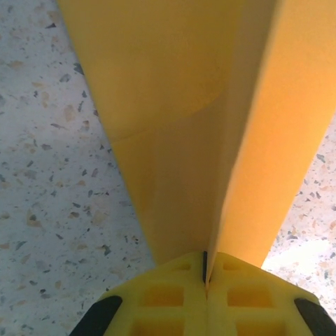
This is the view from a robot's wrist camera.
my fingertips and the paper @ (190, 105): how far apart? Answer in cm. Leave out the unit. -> 5.7
